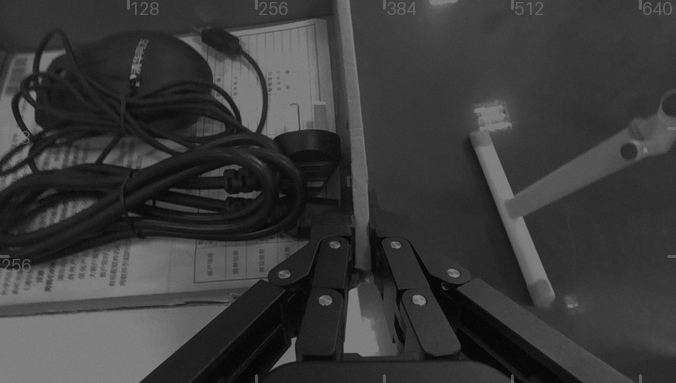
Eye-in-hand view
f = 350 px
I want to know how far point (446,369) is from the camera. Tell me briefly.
Around 2.6 in.

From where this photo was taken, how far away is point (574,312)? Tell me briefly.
Looks like 10.6 in.

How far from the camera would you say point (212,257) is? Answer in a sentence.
I'd estimate 7.5 in.

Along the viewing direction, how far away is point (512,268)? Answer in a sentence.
Point (512,268) sits about 11.4 in away.

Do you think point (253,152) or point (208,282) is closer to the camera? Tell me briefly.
Point (253,152).

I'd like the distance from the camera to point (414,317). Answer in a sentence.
The camera is 3.2 in from point (414,317).

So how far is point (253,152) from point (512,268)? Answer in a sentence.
They're about 9.5 in apart.

